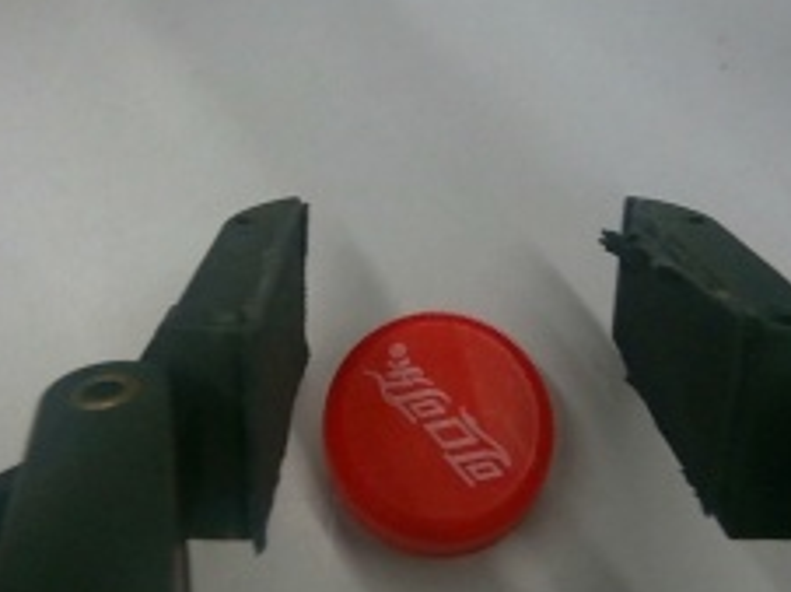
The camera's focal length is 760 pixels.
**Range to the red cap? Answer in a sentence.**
It's about 9.2 centimetres away.

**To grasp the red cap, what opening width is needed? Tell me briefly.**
About 2.8 centimetres across.

